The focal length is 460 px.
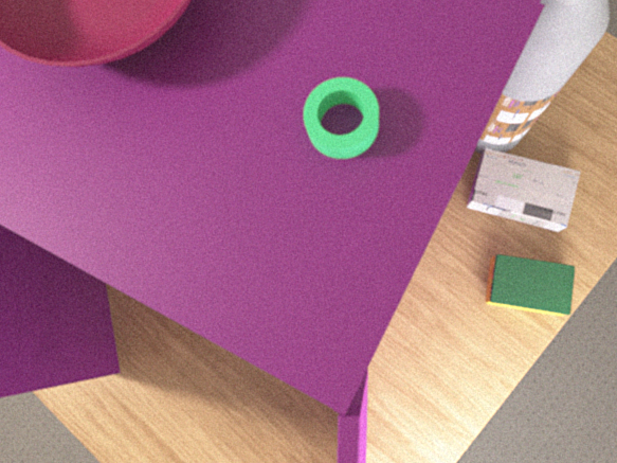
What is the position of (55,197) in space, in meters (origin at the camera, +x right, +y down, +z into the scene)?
(-0.186, -0.024, 0.351)

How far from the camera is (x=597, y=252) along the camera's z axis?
575mm

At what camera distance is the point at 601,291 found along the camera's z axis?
1.168m

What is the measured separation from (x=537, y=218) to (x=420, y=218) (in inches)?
13.06

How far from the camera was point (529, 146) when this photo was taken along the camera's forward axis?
2.011ft

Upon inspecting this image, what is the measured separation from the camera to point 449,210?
2.010 ft

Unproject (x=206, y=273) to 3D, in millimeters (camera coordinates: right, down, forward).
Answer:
(-70, 30, 323)

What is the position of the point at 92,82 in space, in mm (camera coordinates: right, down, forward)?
(-164, -113, 365)

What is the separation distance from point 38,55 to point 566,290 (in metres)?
0.574

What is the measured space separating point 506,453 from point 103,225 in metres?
1.168

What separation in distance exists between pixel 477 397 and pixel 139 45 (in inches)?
20.67

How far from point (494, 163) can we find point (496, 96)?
0.956ft

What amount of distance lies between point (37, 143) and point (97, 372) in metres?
0.336

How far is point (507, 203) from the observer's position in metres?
0.574

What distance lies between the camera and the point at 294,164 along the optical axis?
1.078ft

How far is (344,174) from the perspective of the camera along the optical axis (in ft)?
1.056

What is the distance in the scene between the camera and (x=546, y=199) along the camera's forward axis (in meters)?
0.568

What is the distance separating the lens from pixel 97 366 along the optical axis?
23.19 inches
